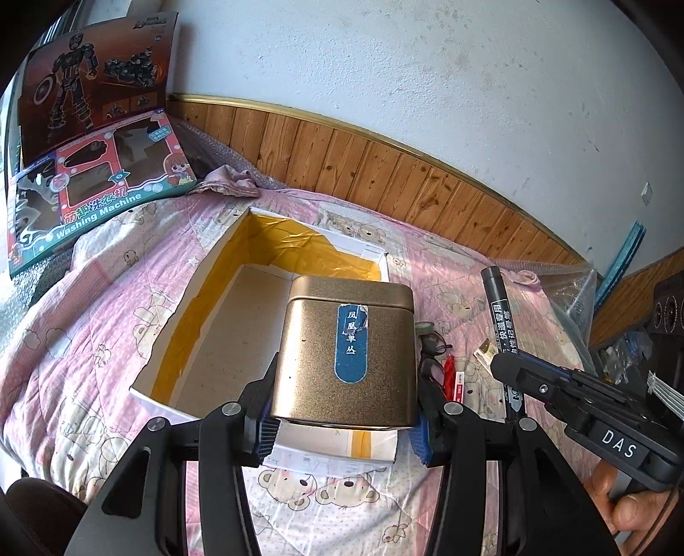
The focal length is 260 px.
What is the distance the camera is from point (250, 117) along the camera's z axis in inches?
21.83

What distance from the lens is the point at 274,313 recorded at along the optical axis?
0.40 metres

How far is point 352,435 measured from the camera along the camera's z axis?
29.3cm

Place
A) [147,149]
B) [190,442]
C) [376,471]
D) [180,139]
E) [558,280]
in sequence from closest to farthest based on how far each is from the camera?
1. [190,442]
2. [376,471]
3. [147,149]
4. [180,139]
5. [558,280]

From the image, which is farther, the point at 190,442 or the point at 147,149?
the point at 147,149

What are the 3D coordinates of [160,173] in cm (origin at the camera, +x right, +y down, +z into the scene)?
(-39.2, -25.3, 42.8)

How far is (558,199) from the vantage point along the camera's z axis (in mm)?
619

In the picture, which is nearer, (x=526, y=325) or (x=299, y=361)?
(x=299, y=361)

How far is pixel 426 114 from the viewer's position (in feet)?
1.75

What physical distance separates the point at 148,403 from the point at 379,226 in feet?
2.19

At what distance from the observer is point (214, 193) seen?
550 millimetres

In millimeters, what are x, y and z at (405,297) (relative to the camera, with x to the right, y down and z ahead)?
(22, 3, 91)

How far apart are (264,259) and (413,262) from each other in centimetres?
37.5

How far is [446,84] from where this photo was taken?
468mm

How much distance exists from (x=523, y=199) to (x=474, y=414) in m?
0.85

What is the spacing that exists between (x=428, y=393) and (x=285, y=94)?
70.9 cm

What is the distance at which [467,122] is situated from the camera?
1.738 ft
